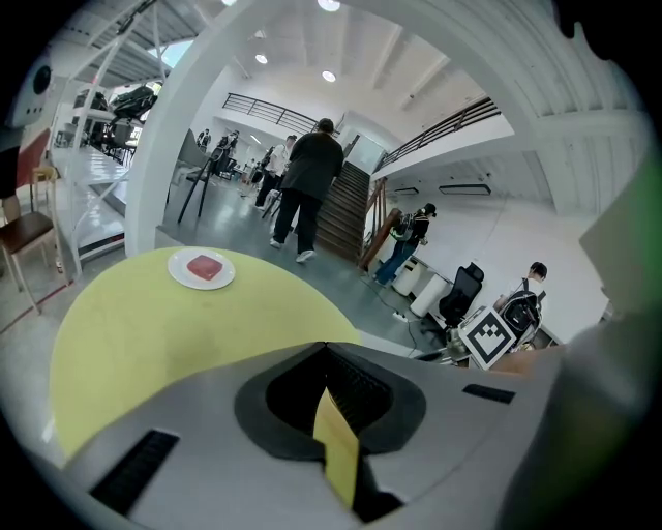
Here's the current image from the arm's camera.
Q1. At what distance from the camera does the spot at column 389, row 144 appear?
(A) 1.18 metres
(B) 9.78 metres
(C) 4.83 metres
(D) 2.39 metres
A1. (C) 4.83 metres

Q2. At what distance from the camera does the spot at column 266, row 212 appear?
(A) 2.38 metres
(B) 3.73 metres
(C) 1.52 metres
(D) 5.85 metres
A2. (A) 2.38 metres

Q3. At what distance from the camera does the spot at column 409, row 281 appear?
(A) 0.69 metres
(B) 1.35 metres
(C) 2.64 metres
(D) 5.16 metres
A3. (C) 2.64 metres

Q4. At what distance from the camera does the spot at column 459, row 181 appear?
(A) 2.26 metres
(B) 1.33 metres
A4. (A) 2.26 metres

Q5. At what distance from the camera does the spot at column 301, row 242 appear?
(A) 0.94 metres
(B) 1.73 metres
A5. (B) 1.73 metres

